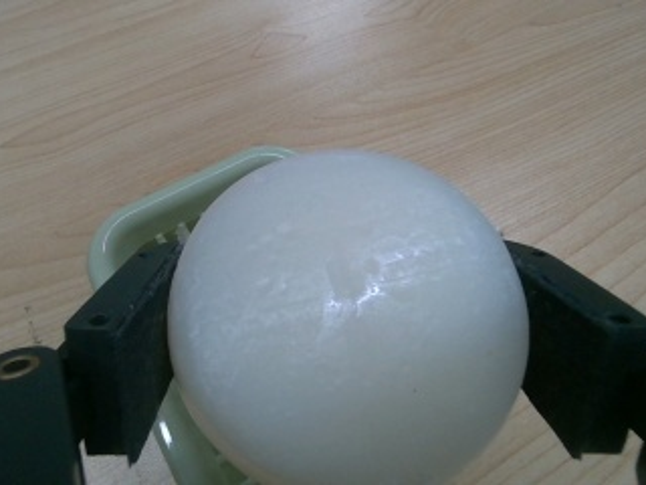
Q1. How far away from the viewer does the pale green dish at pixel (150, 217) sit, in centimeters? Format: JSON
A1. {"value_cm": 14.6}

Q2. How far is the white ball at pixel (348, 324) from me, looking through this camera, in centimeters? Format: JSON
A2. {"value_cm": 6.7}

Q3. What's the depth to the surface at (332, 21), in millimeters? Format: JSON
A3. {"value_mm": 237}

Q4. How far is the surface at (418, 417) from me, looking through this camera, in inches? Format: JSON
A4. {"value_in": 2.6}

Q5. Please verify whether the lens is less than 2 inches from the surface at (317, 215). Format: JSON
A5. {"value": false}

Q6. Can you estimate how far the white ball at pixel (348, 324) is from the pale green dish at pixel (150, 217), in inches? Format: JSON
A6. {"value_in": 4.0}

